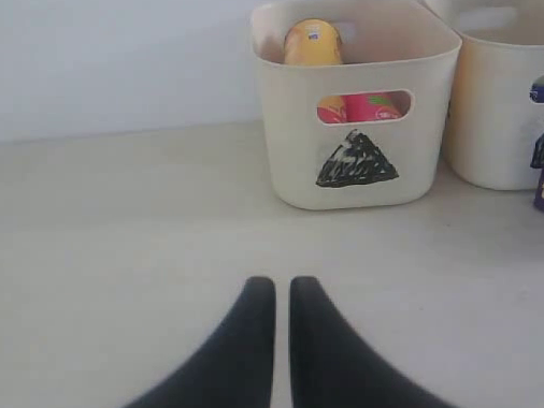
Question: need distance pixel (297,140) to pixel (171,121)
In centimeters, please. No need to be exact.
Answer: 30 centimeters

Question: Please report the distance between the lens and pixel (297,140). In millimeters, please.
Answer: 456 millimeters

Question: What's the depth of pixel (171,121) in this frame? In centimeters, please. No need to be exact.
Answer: 70 centimeters

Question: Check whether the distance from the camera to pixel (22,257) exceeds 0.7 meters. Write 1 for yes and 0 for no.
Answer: 0

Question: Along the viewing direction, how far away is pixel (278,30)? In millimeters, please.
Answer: 628 millimeters

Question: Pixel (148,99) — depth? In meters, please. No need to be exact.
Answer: 0.69 meters

